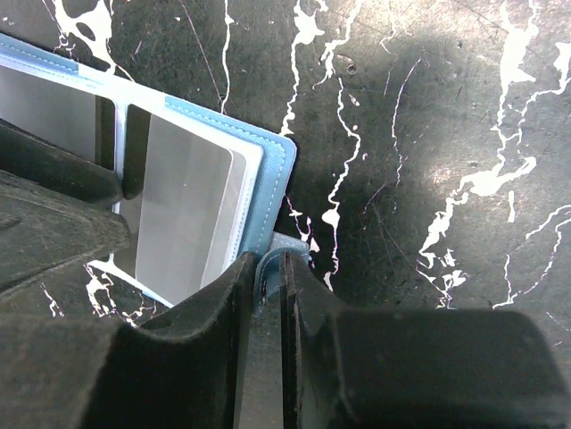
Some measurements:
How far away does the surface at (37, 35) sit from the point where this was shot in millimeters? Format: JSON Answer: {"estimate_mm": 151}
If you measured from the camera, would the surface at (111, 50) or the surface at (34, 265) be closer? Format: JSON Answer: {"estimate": "surface at (34, 265)"}
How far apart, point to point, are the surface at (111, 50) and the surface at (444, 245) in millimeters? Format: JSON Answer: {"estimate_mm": 154}
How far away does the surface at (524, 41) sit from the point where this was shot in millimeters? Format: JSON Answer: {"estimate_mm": 102}
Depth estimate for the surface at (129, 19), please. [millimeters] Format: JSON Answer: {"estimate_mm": 135}
